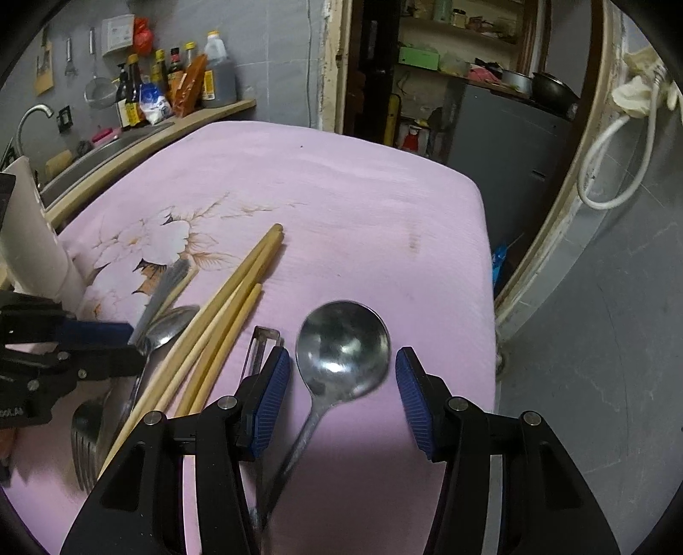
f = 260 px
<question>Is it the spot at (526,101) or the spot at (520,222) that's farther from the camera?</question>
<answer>spot at (520,222)</answer>
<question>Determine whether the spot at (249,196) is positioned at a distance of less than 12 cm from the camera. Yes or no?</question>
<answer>No</answer>
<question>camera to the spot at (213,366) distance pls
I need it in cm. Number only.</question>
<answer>11.5</answer>
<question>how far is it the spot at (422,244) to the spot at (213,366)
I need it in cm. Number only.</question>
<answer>15.9</answer>
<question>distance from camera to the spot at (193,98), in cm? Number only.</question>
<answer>51.2</answer>
